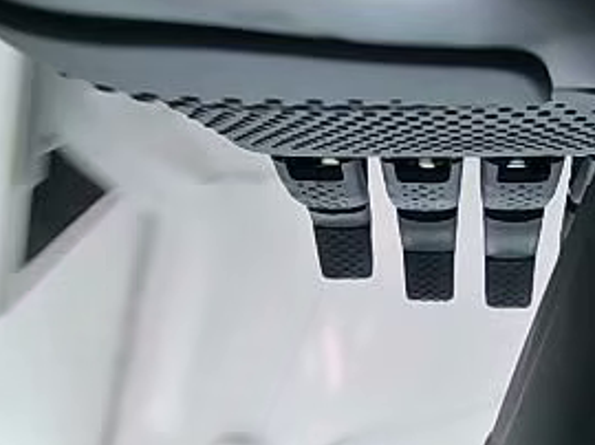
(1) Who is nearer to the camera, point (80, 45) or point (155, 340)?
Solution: point (80, 45)
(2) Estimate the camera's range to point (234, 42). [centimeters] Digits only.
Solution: 6.7
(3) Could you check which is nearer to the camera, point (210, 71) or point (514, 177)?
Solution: point (210, 71)
